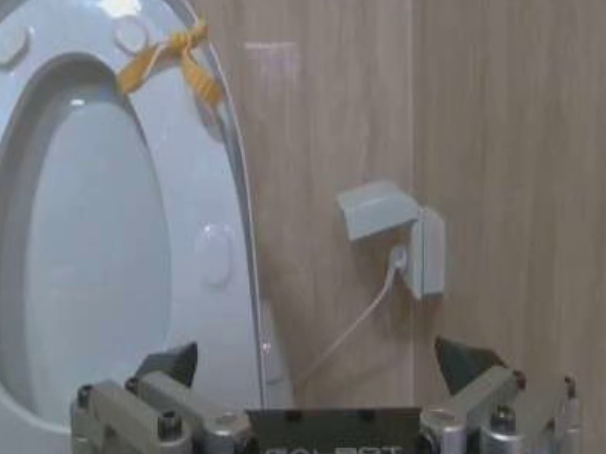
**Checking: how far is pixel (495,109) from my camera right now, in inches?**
22 in

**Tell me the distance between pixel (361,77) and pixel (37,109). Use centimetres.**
51 cm

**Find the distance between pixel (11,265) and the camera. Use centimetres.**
54 cm

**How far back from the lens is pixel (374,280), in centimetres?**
88 cm

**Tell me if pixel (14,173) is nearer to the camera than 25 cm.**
nope

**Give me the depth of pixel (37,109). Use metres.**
0.54 m

